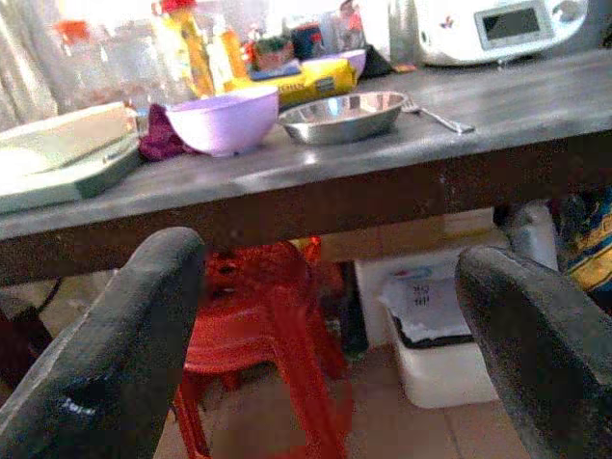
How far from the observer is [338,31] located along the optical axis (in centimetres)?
89.0

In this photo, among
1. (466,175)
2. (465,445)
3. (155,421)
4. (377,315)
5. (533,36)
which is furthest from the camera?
(377,315)

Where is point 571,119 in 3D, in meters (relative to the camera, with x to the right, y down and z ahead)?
(0.248, -0.103, 0.359)

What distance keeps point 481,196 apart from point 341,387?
66.8 centimetres

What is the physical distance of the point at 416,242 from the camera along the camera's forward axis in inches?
37.17

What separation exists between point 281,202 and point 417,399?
685 millimetres

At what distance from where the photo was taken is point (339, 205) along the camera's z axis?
1.371 ft

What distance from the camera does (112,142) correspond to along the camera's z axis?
592 millimetres

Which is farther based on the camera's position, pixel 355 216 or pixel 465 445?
pixel 465 445

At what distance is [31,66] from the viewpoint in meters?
0.898

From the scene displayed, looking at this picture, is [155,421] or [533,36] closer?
[155,421]

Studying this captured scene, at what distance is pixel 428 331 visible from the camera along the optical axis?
2.518 ft

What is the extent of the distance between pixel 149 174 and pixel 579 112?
465 millimetres

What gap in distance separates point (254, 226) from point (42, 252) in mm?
243

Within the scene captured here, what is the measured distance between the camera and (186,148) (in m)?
0.526

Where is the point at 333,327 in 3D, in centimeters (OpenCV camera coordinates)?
(7.5, 26.2, 104.2)

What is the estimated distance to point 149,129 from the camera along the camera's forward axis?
553mm

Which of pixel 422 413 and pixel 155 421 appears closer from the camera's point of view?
pixel 155 421

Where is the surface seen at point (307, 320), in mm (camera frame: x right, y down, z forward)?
(3, 160, 684)

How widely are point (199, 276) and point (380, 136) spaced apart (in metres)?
0.360

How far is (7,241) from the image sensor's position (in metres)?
0.424

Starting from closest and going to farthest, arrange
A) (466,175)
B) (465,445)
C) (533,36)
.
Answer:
(466,175) < (533,36) < (465,445)

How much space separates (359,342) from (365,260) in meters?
0.256
